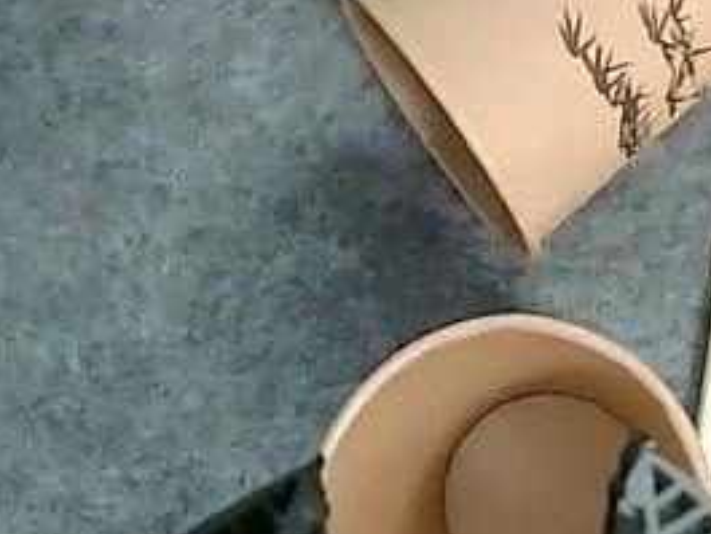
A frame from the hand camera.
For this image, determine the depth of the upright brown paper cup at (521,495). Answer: 29.0 centimetres.
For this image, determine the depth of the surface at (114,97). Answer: 33.5 centimetres.
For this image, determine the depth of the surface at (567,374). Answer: 25.2 centimetres.
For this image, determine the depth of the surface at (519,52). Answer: 24.1 centimetres.
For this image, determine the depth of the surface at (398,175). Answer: 31.2 centimetres.
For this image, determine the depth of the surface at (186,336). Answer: 32.0 centimetres.
